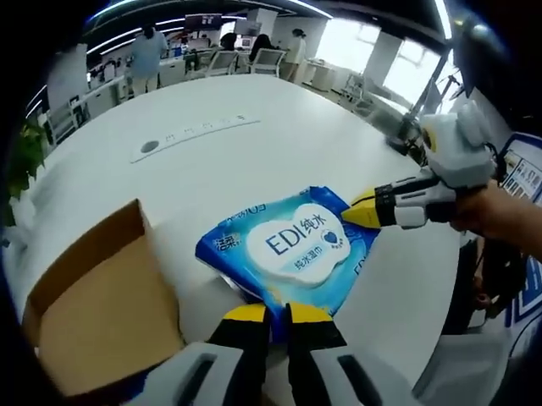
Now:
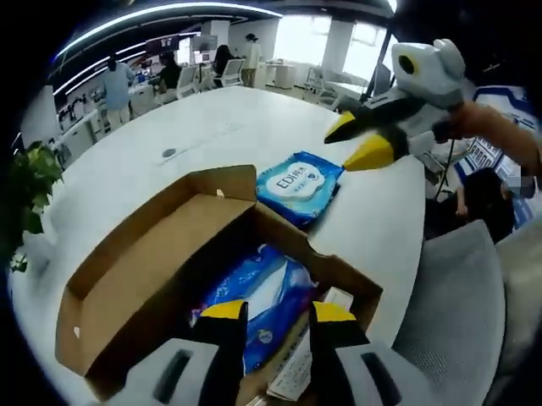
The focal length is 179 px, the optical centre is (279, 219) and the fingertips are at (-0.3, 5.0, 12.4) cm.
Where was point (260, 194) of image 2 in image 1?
[226, 255]
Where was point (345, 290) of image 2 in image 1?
out of view
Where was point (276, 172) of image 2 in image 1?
[273, 213]
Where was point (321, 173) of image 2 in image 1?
[345, 234]
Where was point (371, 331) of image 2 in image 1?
out of view
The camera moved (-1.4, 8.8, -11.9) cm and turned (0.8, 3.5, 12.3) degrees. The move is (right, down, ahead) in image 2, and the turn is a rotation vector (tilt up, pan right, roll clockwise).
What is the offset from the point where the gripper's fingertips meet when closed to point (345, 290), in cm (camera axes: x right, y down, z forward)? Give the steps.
In image 1: out of view, so can't triangulate
Depth by eye ≈ 16.2 cm
Right of the camera ≈ 6.6 cm
Down from the camera ≈ 7.1 cm
Offset = (right, down, depth) - fingertips = (6.6, 7.1, 16.2) - (-0.3, 5.0, 12.4) = (6.9, 2.1, 3.8) cm
Would the fingertips close on that exact spot? no
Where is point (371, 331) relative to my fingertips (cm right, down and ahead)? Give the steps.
In image 1: out of view, so can't triangulate
Depth by eye ≈ 18.4 cm
Right of the camera ≈ 12.4 cm
Down from the camera ≈ 15.1 cm
Offset = (right, down, depth) - fingertips = (12.4, 15.1, 18.4) - (-0.3, 5.0, 12.4) = (12.7, 10.1, 6.0) cm
Would the fingertips close on that exact spot? no
